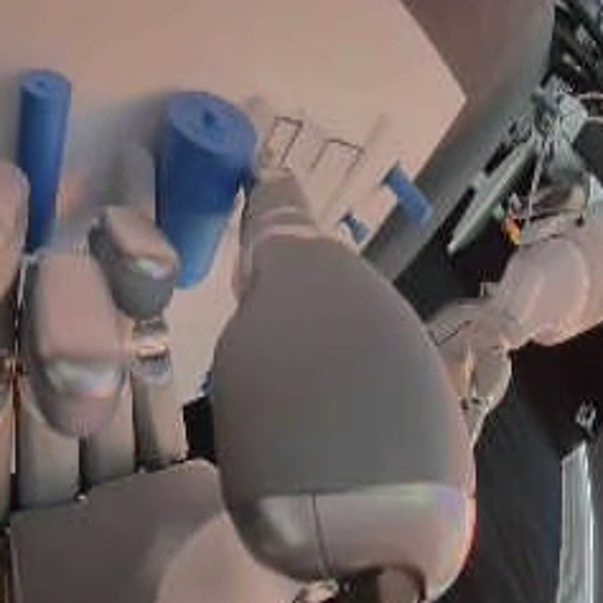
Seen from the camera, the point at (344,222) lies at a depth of 285 millimetres.
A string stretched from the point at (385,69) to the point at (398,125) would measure 66 millimetres.
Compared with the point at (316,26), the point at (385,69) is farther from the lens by 60 millimetres.
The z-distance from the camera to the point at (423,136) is 309 millimetres.
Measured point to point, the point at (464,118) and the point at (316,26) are 314 millimetres apart.
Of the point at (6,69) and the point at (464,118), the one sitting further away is the point at (464,118).
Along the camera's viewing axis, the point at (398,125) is 255 millimetres out.
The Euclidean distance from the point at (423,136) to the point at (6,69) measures 325 millimetres.
